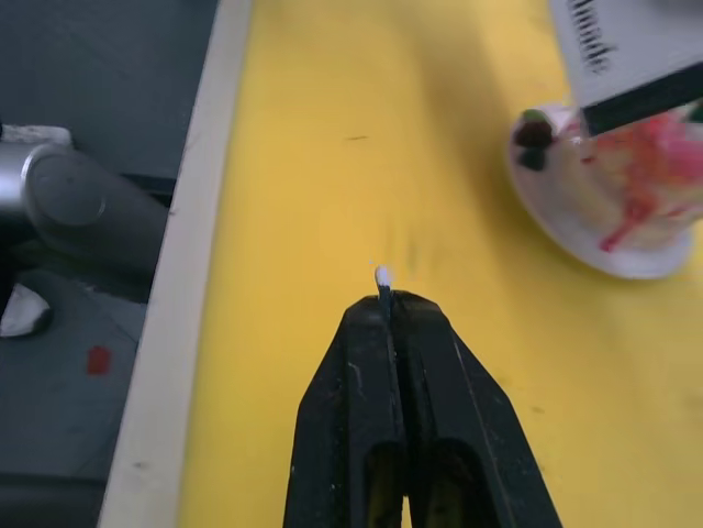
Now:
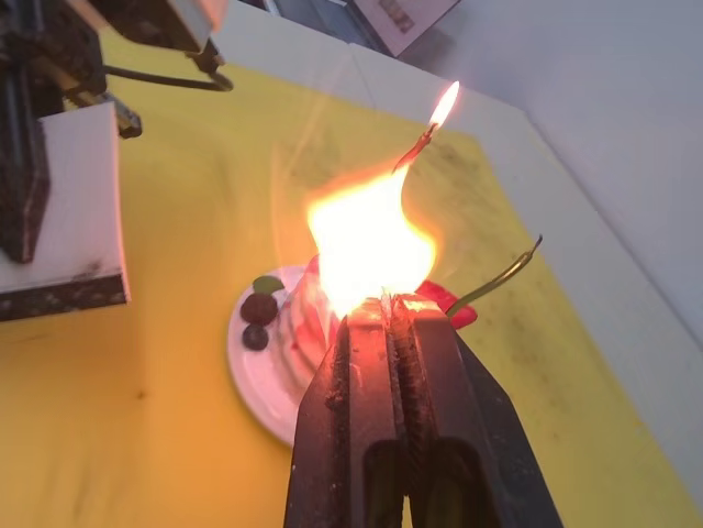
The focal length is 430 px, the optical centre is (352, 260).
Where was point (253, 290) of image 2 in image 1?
[524, 120]
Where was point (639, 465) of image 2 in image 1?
out of view
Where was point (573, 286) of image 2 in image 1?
out of view
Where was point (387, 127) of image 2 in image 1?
out of view
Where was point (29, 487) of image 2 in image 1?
[380, 243]
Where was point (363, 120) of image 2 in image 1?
out of view
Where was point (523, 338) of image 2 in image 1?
out of view
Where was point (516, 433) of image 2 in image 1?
on the gripper
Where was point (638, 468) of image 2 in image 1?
out of view
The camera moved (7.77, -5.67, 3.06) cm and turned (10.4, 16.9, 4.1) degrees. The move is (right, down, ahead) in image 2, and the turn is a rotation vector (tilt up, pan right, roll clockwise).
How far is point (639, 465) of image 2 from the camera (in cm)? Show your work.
Match in image 1: out of view, so can't triangulate
Depth ~ 32.9 cm
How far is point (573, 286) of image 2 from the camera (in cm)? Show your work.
Match in image 1: out of view, so can't triangulate
Depth ~ 48.7 cm
